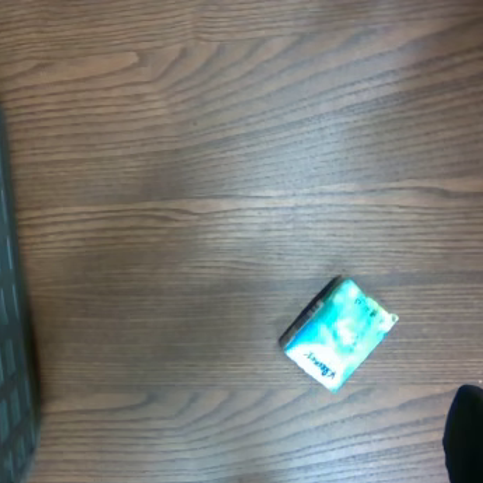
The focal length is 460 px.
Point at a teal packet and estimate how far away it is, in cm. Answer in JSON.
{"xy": [340, 326], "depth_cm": 33.5}
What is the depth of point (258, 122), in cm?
35.9
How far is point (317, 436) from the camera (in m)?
0.37
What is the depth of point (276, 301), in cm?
36.8
